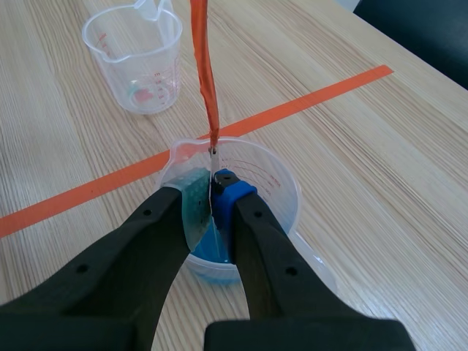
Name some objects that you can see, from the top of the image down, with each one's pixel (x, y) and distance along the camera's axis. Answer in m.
black chair: [436, 31], 0.454 m
clear plastic measuring cup: [135, 47], 0.336 m
orange tape strip: [12, 223], 0.257 m

